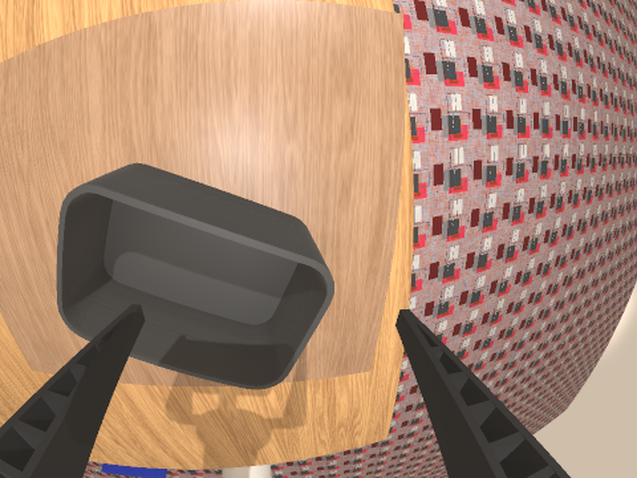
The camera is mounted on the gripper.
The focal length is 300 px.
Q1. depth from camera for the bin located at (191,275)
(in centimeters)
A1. 20.1

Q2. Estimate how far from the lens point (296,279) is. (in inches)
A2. 8.1

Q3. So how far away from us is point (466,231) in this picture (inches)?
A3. 46.8

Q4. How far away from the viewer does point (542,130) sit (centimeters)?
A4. 109.4

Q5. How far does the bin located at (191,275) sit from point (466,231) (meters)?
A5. 1.238

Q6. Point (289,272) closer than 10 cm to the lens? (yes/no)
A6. no

